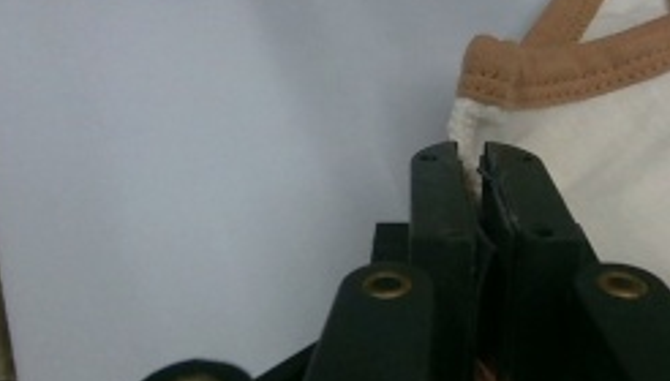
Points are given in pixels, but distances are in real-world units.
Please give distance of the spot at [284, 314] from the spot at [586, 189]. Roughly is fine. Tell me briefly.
6 cm
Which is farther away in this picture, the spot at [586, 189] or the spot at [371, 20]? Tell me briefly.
The spot at [371, 20], I'd say.
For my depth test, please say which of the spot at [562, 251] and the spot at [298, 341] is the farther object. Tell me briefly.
The spot at [298, 341].
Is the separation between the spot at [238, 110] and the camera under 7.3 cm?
no
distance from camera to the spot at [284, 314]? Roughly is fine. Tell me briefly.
Maybe 12 cm.
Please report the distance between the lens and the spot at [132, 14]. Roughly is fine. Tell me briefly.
About 15 cm from the camera.
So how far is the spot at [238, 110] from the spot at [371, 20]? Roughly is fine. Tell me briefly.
Looks like 4 cm.
